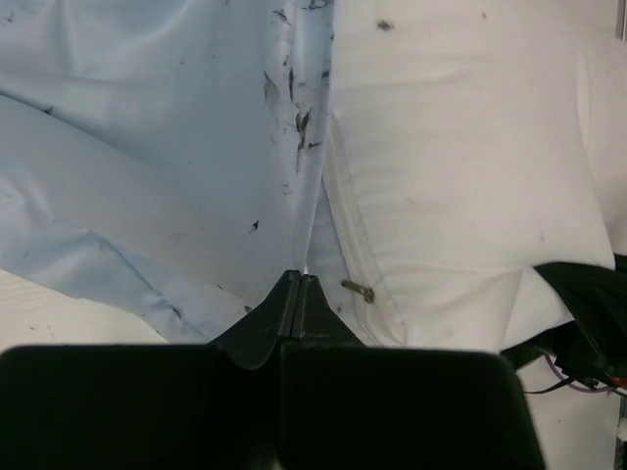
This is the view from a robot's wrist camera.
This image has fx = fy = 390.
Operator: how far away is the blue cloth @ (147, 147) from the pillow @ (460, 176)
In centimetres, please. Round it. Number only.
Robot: 25
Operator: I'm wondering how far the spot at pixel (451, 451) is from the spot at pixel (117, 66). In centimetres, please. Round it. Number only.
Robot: 35
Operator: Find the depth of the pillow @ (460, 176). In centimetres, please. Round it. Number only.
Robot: 20
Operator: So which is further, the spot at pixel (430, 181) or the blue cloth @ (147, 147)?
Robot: blue cloth @ (147, 147)
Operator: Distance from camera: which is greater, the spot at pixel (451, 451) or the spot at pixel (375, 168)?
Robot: spot at pixel (375, 168)
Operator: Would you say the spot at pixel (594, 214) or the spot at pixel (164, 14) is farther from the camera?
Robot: spot at pixel (164, 14)
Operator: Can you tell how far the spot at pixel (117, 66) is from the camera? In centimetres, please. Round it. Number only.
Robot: 29
